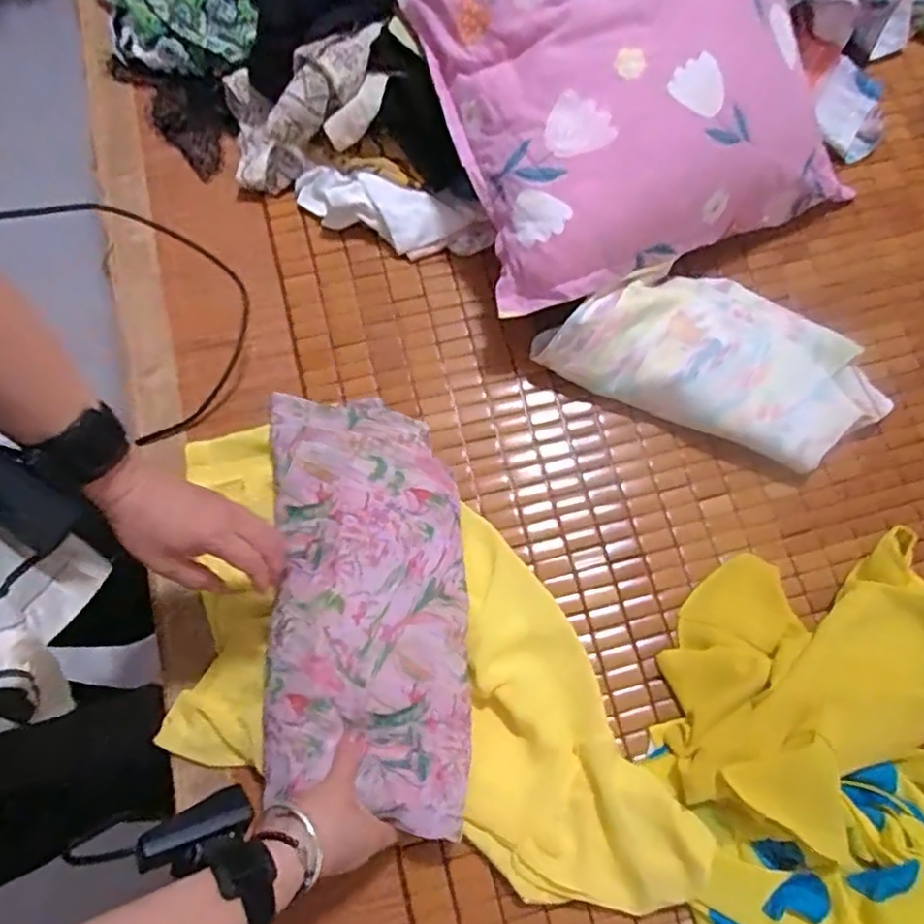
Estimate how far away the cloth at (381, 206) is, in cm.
69.6
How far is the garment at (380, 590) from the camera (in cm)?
55.6
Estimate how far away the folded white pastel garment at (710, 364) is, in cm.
65.4
